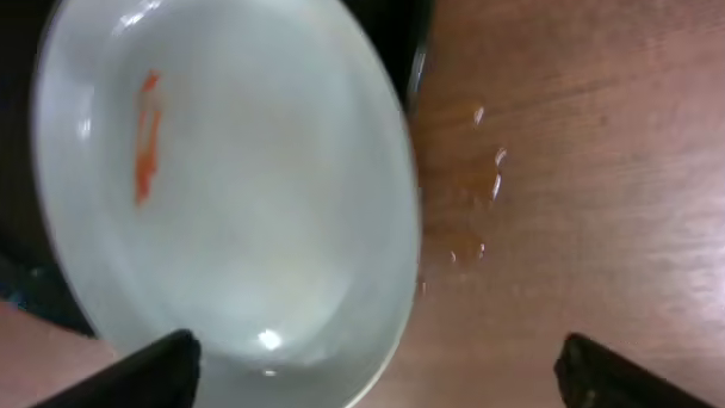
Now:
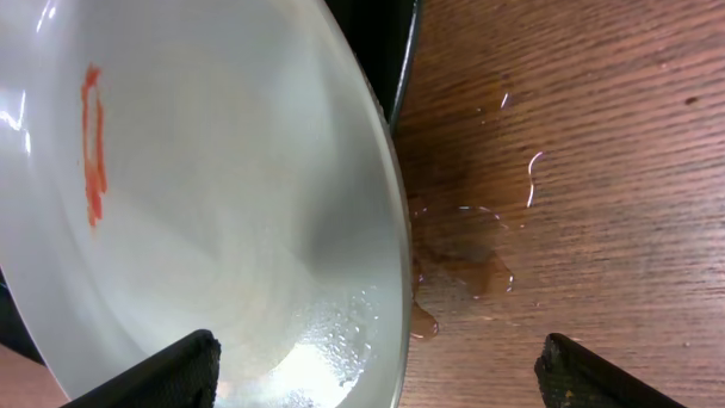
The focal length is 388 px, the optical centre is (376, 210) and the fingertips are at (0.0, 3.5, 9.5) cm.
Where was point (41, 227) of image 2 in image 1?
[92, 203]
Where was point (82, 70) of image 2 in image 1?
[143, 75]
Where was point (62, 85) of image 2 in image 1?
[123, 84]
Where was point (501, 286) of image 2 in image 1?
[474, 253]
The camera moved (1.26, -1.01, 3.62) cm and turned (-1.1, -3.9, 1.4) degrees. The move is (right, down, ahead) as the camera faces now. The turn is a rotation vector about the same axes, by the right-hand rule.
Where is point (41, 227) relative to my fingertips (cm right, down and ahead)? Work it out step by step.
Same point in image 1: (92, 203)
Lens distortion: small
Corrected for the turn = (92, 203) rotated by (1.1, 3.9, -1.4) degrees = (130, 202)
Parallax in x = 130 - 41 = 89 px
Pixels from centre = 130 - 376 = -246 px
Depth = (focal length * move right - pixels from centre * move ahead) / parallax = (388 * 1.26 - (-246) * 3.62) / 89 = (488.88 - (-890.52)) / 89 = 1379.4 / 89 = 15.5 cm
Right of the camera ≈ -13.6 cm
Down from the camera ≈ 0.7 cm
From the fingertips = (right, down, depth) - fingertips = (-13.6, 0.7, 15.5) - (0.0, 3.5, 9.5) = (-13.6, -2.8, 6.0) cm
Between the fingers? no
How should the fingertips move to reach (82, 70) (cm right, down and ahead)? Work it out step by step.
Same point in image 1: (143, 75)
Lens distortion: small
Corrected for the turn = (143, 75) rotated by (1.1, 3.9, -1.4) degrees = (173, 77)
Parallax in x = 173 - 82 = 91 px
Pixels from centre = 173 - 376 = -203 px
Depth = (focal length * move right - pixels from centre * move ahead) / parallax = (388 * 1.26 - (-203) * 3.62) / 91 = (488.88 - (-734.86)) / 91 = 1223.74 / 91 = 13.4 cm
Right of the camera ≈ -10.3 cm
Down from the camera ≈ -4.9 cm
From the fingertips = (right, down, depth) - fingertips = (-10.3, -4.9, 13.4) - (0.0, 3.5, 9.5) = (-10.3, -8.4, 3.9) cm
Between the fingers? no
